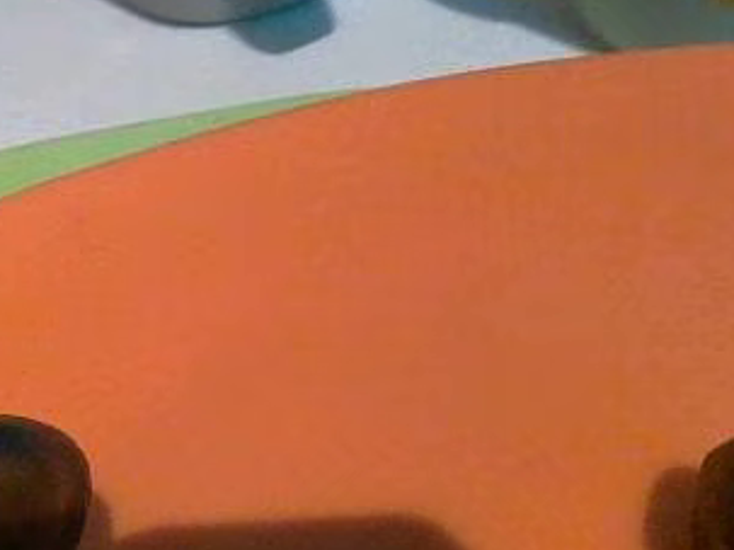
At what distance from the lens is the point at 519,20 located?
0.199m

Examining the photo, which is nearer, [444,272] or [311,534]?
[311,534]

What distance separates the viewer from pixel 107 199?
150 mm

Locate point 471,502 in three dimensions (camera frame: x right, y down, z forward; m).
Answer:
(0.012, 0.026, 0.109)

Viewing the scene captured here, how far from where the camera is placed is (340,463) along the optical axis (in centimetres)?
11.5

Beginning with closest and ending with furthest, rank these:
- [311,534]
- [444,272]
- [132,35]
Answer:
[311,534] < [444,272] < [132,35]

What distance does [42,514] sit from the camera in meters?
0.088

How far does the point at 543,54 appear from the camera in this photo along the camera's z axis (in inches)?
7.50

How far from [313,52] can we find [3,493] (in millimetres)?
147

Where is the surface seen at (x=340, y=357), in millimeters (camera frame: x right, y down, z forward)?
(-4, 11, 125)

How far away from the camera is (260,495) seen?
0.113 m

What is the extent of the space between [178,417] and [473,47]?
4.20 inches

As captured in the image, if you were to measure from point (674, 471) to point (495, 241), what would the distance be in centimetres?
3.9

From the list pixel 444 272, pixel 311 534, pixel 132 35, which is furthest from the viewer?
pixel 132 35

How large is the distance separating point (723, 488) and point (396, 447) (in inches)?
1.47

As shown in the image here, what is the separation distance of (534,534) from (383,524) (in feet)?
0.054

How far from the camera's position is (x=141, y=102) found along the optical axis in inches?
8.38

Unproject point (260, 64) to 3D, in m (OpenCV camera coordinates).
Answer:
(-0.023, -0.044, 0.212)

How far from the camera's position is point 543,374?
0.389ft

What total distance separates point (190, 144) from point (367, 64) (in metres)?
0.058

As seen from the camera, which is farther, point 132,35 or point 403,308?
point 132,35

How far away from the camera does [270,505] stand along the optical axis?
0.112 meters

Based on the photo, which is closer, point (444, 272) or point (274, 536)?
point (274, 536)
